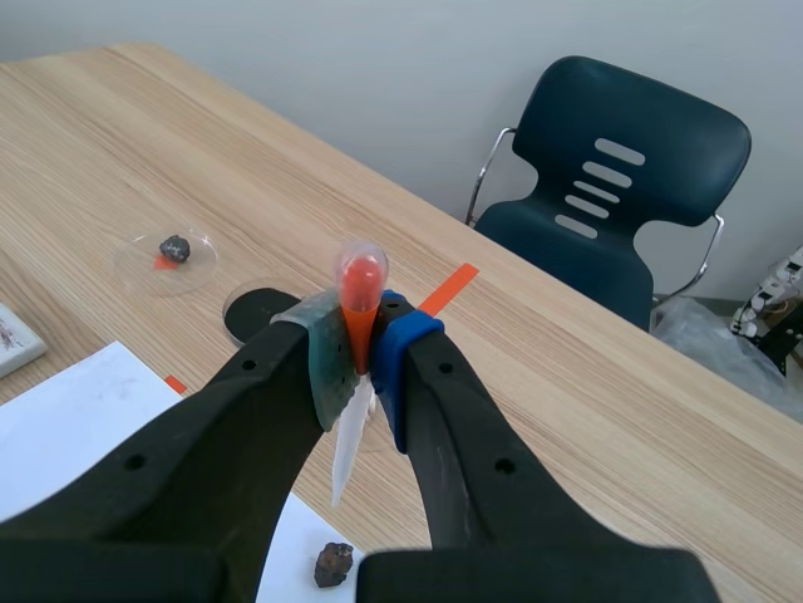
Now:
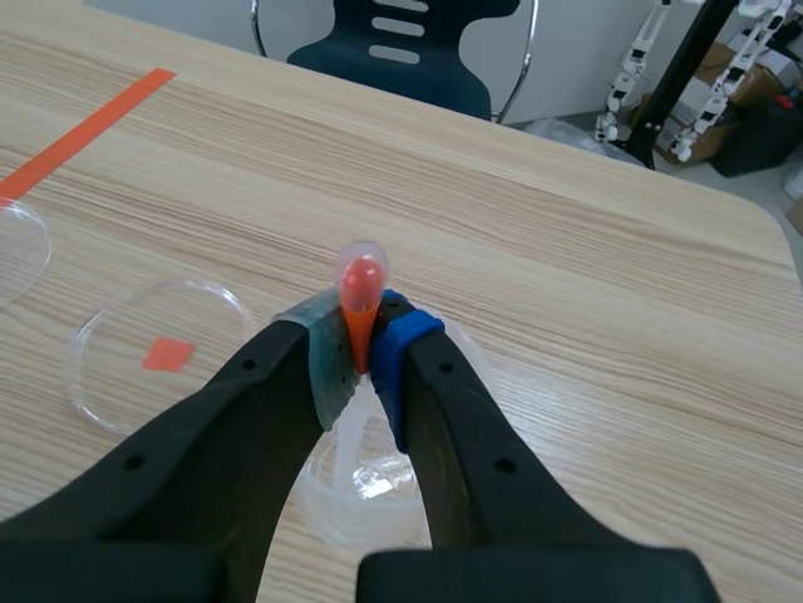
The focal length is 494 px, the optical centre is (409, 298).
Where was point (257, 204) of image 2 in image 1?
[539, 401]
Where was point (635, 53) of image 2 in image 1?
[791, 265]
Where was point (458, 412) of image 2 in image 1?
on the gripper
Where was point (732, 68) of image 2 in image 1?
out of view
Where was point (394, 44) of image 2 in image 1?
[578, 218]
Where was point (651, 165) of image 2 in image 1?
[783, 367]
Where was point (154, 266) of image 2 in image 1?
hidden
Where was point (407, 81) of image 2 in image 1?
[580, 250]
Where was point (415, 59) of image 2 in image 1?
[593, 235]
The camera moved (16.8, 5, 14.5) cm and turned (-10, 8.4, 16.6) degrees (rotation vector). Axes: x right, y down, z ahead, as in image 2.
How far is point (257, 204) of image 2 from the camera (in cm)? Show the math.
Match in image 1: (539, 401)
Lens distortion: small
Corrected for the turn = (539, 401) rotated by (10, -8.4, -16.6) degrees = (474, 283)
Parallax in x = 474 - 257 = 217 px
Pixels from centre = 474 - 409 = 65 px
Depth = (focal length * move right - pixels from centre * move ahead) / parallax = (494 * 16.8 - 65 * 14.5) / 217 = (8299.2 - 942.5) / 217 = 7356.7 / 217 = 33.9 cm
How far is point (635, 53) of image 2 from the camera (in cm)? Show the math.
Match in image 1: (791, 265)
Lens distortion: too large to triangulate
Depth: about 140.3 cm
